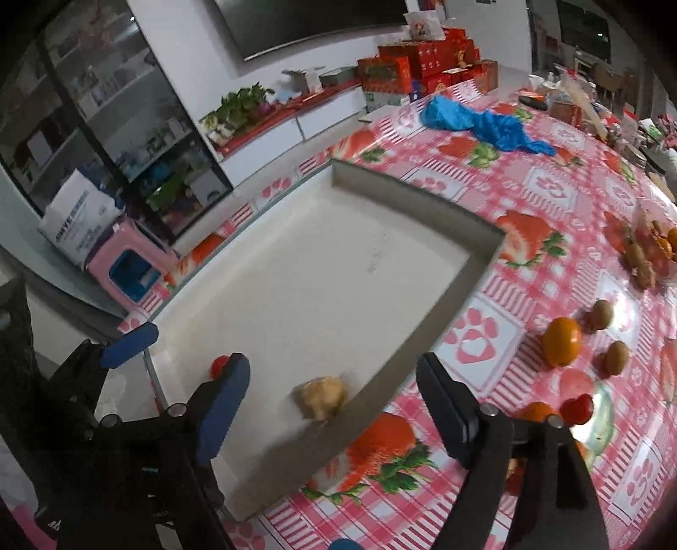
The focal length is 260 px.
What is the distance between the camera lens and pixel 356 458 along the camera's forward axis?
0.149m

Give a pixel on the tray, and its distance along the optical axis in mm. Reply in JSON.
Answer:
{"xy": [409, 202], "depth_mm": 235}

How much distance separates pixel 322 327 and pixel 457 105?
1.455 ft

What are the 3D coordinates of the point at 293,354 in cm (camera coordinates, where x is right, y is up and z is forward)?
(-3.0, -5.1, 19.9)

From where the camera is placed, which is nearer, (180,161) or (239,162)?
(180,161)

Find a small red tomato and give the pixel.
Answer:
[578, 408]

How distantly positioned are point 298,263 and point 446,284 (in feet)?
0.448

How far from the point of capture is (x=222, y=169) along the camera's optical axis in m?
1.260

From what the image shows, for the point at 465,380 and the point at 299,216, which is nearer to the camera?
the point at 465,380

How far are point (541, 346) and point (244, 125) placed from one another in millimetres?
1728

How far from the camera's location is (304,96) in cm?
138.0

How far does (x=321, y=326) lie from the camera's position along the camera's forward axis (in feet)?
0.675

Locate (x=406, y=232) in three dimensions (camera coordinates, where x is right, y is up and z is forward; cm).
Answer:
(7.0, 5.3, 23.4)

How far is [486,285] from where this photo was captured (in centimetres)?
19.0

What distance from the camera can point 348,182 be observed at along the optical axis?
28.4cm

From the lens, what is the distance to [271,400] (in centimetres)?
18.2

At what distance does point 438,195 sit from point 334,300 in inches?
5.14

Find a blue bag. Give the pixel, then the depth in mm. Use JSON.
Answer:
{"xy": [482, 123], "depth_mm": 303}

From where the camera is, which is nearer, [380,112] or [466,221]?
[466,221]

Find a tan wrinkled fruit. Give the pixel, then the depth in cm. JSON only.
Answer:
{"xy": [323, 397], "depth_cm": 15.3}

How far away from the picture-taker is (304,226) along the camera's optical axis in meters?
0.275
